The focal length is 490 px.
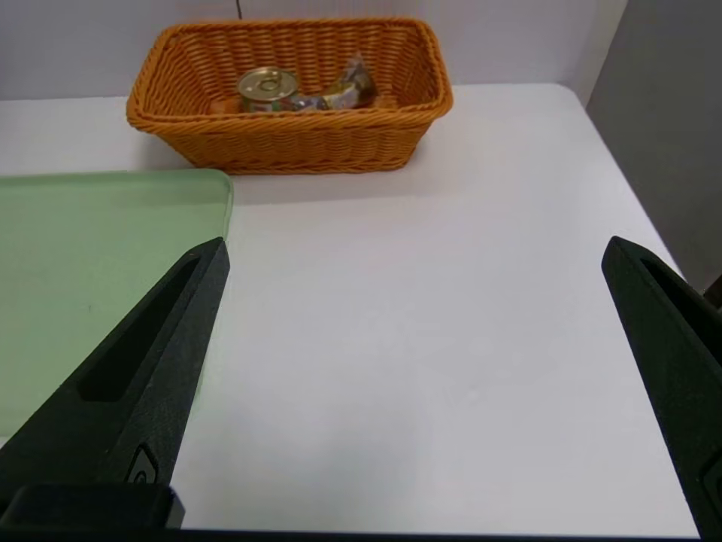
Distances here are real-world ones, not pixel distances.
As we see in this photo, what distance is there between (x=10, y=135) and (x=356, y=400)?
0.49 metres

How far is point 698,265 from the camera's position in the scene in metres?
0.95

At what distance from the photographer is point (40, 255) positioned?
1.405ft

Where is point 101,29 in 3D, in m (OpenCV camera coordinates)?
(-0.287, -0.268, 0.545)

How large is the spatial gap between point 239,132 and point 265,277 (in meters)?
0.13

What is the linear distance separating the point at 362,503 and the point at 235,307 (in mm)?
180

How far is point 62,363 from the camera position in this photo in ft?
1.19

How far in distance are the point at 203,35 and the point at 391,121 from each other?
25.8 cm

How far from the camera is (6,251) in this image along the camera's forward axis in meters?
0.43

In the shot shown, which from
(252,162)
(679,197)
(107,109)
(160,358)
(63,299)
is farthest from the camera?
(679,197)

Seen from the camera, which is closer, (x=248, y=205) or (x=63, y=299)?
(x=63, y=299)

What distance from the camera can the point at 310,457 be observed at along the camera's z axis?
1.057 ft

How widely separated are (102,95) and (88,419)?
2.103 feet

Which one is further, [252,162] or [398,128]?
[252,162]

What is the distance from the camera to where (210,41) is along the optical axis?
53.7cm

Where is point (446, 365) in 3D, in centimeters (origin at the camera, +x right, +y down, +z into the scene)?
(6.4, 7.0, 36.2)

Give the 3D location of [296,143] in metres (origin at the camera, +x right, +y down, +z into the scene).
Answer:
(-0.059, -0.118, 0.454)

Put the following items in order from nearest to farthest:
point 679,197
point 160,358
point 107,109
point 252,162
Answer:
point 160,358 < point 252,162 < point 107,109 < point 679,197

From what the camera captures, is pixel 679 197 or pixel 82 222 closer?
pixel 82 222

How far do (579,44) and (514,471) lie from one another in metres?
0.51

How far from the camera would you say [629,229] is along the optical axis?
0.45m

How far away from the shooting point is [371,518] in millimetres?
299

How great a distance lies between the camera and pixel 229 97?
1.892 feet
